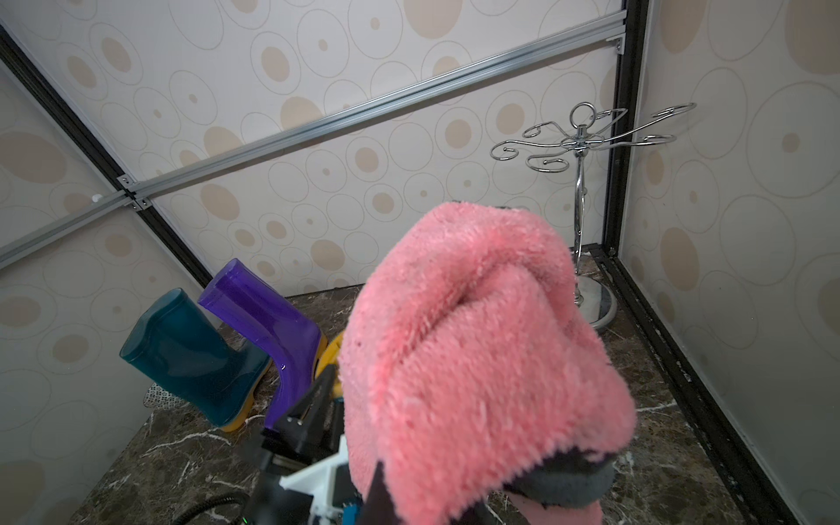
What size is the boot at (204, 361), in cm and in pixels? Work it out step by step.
Physical size ≈ 26.4 cm
Opposite edges: (141, 316), (253, 397)
Size in the image = √((253 − 141)² + (397 − 316)²) = 138 px
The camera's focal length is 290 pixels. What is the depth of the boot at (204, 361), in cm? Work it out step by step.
Depth = focal length × physical size ÷ size in the image = 290 × 26.4 ÷ 138 = 55.5 cm
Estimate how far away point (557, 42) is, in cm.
51.4
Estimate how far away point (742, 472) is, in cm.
37.8
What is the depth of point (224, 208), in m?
0.825
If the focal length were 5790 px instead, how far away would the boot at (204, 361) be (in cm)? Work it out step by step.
Depth = focal length × physical size ÷ size in the image = 5790 × 26.4 ÷ 138 = 1107.7 cm
